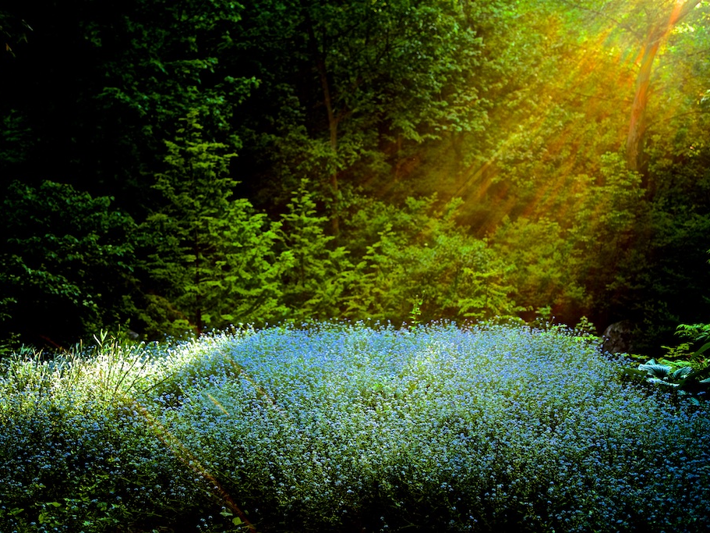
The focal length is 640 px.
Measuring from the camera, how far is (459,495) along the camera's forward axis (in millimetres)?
4618

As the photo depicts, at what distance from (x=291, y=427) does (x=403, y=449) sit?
96 centimetres

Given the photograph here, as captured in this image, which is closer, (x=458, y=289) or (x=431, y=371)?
(x=431, y=371)

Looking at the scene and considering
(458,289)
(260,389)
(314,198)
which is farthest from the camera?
(314,198)

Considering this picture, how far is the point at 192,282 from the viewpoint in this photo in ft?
36.1

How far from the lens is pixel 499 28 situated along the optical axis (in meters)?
17.7

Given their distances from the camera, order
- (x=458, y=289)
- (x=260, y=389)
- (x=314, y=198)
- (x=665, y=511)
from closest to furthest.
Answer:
(x=665, y=511) < (x=260, y=389) < (x=458, y=289) < (x=314, y=198)

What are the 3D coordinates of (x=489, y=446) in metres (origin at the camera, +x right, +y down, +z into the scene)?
(1.04, 1.38, 4.89)

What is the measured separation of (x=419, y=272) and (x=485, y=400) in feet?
19.1

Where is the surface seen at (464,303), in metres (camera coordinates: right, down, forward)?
(1.89, 0.64, 10.94)

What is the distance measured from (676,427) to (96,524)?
4.45m

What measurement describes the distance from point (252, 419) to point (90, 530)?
145 centimetres

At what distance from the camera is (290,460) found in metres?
4.85

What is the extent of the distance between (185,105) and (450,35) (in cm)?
700

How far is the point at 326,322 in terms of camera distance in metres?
9.83

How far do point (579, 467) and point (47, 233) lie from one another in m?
8.22

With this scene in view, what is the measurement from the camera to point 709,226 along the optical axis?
10.9 m

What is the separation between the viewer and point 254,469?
15.9 ft

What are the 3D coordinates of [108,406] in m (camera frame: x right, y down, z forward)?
(-2.28, 1.29, 5.88)

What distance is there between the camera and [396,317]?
1108 centimetres

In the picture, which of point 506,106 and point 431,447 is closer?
point 431,447

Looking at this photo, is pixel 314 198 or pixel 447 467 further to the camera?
pixel 314 198

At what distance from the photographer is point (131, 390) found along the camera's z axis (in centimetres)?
650
